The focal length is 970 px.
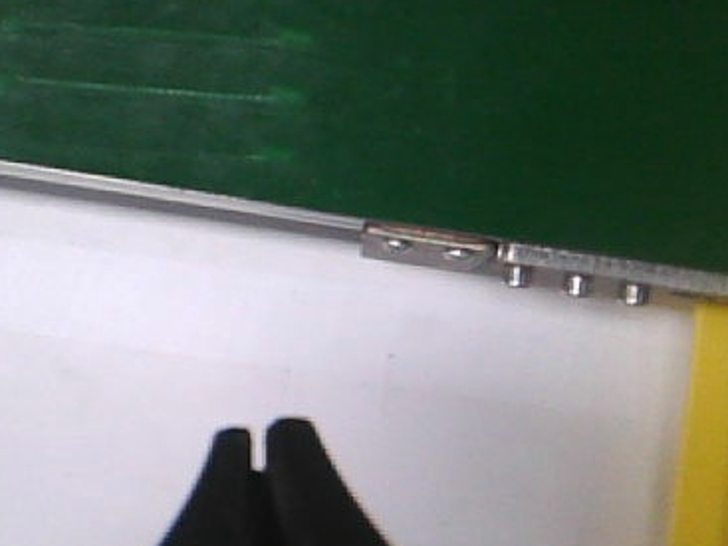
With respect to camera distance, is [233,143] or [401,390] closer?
[233,143]

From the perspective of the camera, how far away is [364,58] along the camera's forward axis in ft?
0.80

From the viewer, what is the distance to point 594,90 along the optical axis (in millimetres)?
244

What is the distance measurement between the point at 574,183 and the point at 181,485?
0.15 m

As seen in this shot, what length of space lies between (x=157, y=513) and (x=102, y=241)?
8.7 centimetres

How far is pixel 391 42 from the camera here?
243 mm

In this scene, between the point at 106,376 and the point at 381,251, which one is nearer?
the point at 381,251

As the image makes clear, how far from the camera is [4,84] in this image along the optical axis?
0.785ft

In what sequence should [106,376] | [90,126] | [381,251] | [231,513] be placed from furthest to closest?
[106,376] > [381,251] > [90,126] > [231,513]

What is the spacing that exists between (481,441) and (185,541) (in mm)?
229

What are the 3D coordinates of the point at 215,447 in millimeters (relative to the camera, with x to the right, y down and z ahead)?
(-16, 19, 104)

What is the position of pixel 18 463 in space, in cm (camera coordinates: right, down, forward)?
(-10.9, 6.0, 30.3)

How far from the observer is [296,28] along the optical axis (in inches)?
9.55

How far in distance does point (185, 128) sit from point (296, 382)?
10.0 cm

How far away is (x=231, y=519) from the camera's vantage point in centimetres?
9.0

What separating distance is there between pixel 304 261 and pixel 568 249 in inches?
3.79

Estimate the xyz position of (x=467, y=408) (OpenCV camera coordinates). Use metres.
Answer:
(0.031, 0.041, 0.309)

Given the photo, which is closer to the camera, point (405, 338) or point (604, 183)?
point (604, 183)

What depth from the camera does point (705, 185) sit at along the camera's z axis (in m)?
0.24

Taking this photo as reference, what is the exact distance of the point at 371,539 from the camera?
0.09 metres

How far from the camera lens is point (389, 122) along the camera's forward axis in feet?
0.80

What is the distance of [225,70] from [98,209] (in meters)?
0.09

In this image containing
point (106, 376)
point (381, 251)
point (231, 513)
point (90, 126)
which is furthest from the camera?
point (106, 376)
